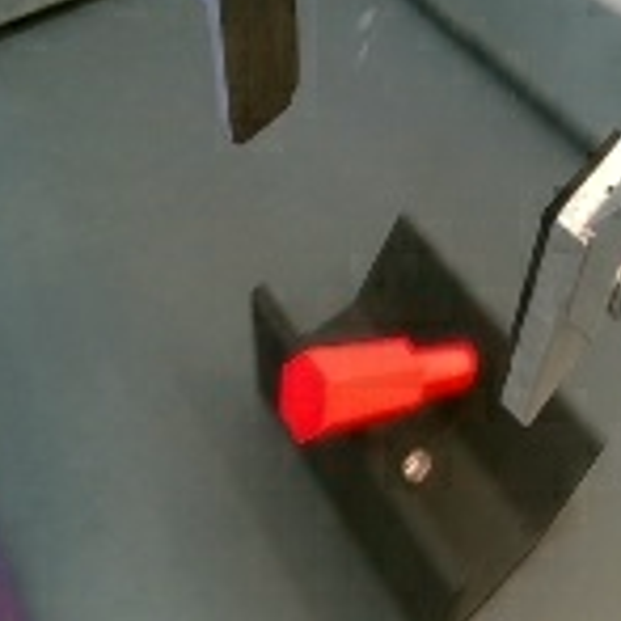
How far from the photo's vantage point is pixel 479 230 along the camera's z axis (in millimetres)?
361

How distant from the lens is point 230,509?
27.4cm

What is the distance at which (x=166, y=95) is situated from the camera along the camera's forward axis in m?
0.42

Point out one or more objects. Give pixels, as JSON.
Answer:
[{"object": "dark fixture", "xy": [449, 542]}]

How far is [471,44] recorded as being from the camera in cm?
44.7

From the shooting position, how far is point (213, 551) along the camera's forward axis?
0.868ft

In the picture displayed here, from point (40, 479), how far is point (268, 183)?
170 mm

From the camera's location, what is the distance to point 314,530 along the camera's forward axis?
0.885 ft

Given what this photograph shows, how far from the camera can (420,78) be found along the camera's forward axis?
431mm

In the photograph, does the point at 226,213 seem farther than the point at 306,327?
Yes

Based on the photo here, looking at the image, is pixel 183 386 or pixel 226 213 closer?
pixel 183 386

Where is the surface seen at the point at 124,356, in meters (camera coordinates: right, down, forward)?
(-0.087, 0.017, 0.313)

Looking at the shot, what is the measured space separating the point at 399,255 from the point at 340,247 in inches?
1.99

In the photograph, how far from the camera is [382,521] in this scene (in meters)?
0.24

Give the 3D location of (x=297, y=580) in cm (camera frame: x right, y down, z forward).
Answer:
(-0.5, 8.0, 25.9)

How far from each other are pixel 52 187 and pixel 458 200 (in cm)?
22.5

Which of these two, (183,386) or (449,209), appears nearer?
(183,386)

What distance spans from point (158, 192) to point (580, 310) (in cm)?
29.7
